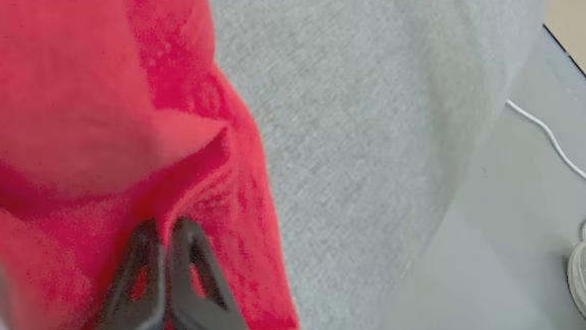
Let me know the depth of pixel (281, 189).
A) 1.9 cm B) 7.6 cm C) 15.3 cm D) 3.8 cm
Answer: C)
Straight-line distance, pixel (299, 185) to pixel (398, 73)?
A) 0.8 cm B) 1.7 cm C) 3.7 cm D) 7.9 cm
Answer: D)
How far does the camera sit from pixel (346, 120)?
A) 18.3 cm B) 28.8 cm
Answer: A)
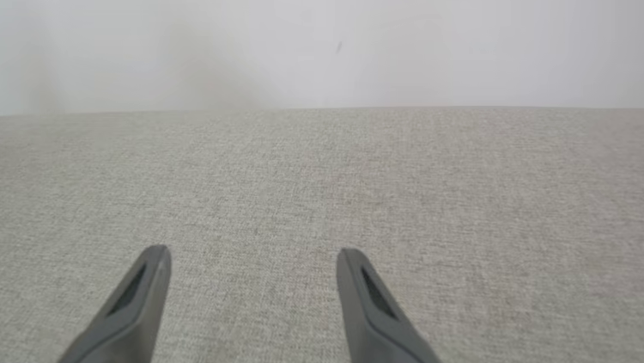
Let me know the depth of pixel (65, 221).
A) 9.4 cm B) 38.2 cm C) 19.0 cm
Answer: C)
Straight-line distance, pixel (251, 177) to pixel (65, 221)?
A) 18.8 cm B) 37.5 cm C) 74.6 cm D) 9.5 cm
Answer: D)
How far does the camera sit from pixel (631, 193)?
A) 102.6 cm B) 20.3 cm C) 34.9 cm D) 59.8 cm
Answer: B)
